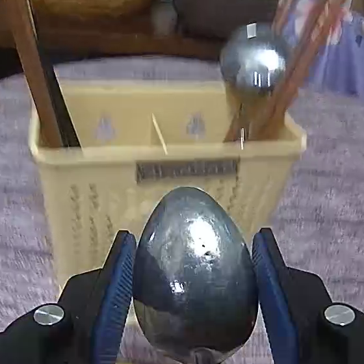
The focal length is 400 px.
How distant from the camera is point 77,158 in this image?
17.2 centimetres

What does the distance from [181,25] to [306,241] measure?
616 mm

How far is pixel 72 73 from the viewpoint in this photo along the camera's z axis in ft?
1.915

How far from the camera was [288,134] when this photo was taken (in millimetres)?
219

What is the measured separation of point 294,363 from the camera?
0.073 metres

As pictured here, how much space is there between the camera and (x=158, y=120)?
249 millimetres

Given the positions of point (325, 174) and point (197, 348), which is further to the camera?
point (325, 174)

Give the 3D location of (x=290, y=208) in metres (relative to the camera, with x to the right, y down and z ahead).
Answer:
(0.111, 0.029, 0.400)

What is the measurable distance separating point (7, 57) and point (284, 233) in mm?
919

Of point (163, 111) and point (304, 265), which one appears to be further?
point (304, 265)

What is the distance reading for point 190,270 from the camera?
112mm

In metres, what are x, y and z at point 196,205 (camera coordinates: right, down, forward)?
(0.005, 0.007, 0.124)

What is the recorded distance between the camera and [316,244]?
364 mm

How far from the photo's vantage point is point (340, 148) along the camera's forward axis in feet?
1.658

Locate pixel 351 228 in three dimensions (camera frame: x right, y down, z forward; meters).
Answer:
(0.174, 0.051, 0.386)

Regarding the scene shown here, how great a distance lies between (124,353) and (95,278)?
18.3cm

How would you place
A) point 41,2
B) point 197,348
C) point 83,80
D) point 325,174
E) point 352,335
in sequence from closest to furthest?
1. point 352,335
2. point 197,348
3. point 325,174
4. point 83,80
5. point 41,2

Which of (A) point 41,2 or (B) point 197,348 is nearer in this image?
(B) point 197,348

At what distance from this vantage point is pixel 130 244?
0.122m

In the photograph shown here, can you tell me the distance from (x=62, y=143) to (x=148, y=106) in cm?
6.3

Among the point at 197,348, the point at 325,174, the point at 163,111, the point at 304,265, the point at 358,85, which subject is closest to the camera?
the point at 197,348

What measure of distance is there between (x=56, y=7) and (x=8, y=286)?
67.7 centimetres

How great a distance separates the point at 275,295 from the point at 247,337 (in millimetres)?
26
